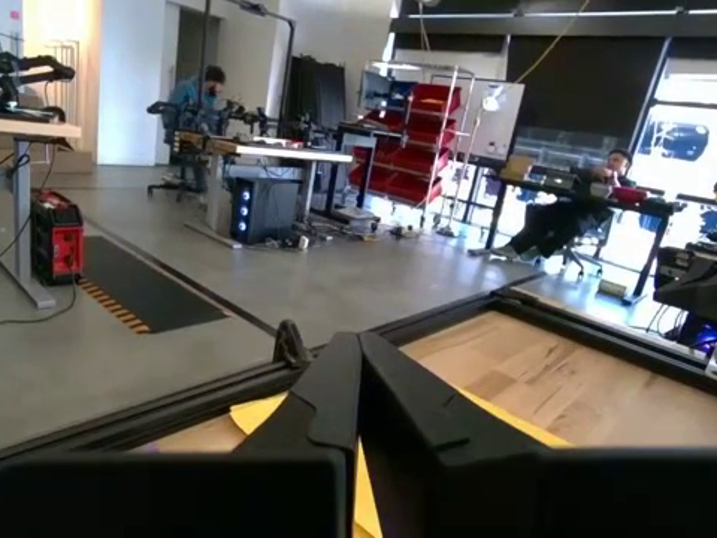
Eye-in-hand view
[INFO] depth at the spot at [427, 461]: 0.061 meters
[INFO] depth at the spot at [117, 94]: 4.930 meters
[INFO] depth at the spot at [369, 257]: 4.188 meters
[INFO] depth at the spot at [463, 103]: 4.768 meters
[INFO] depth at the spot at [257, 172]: 3.847 meters
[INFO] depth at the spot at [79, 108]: 4.593 meters
